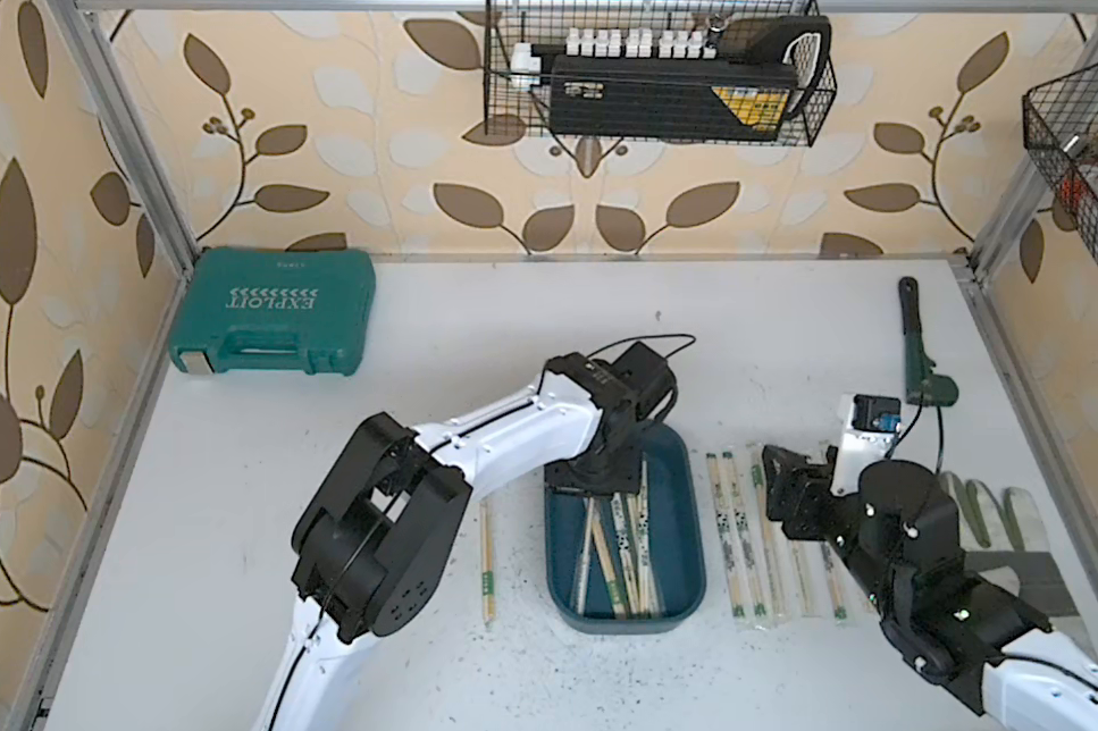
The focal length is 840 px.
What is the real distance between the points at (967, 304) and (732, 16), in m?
0.55
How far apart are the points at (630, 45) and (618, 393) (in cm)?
36.3
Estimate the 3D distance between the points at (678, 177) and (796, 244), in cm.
22.7
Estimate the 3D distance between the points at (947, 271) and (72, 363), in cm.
117.8
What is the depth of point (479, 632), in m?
0.89
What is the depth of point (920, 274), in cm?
120.2
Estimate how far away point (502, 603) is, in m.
0.91
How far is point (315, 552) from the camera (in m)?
0.58
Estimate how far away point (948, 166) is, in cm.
111.6
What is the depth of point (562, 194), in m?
1.17
